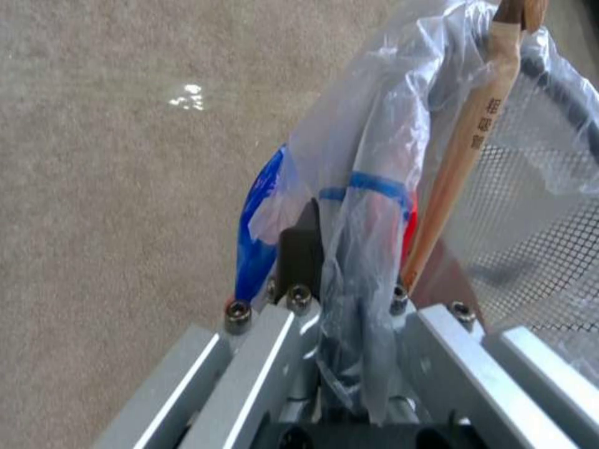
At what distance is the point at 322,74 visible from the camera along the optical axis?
61.0 centimetres

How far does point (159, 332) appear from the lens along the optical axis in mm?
377

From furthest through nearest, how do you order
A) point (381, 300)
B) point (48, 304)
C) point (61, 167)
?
point (61, 167) > point (48, 304) > point (381, 300)

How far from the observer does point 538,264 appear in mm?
185

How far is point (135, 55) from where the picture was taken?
437 millimetres

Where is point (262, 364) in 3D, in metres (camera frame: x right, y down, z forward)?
(-0.009, 0.025, 0.072)

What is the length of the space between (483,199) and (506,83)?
79 millimetres

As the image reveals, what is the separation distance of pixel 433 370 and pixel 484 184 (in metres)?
0.127

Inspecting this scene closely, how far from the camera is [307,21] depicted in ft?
2.042

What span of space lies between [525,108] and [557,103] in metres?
0.012

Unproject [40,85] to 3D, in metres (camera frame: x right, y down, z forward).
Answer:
(-0.318, -0.128, 0.373)

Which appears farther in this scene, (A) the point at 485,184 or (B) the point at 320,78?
(B) the point at 320,78

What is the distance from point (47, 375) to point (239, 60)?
0.418 meters

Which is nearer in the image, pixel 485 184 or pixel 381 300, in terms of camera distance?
pixel 381 300

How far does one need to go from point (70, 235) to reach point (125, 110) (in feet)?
0.470

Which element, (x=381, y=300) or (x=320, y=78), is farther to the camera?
(x=320, y=78)

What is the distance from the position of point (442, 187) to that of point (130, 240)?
0.370 m

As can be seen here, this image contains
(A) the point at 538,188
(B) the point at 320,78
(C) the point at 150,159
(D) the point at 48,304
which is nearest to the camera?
(A) the point at 538,188

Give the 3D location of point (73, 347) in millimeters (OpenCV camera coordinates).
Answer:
(-249, 102, 333)

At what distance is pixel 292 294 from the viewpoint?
0.096 meters

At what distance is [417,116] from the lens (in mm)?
95

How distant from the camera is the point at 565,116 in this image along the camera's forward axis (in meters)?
0.143

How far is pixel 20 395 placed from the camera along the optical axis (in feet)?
1.003
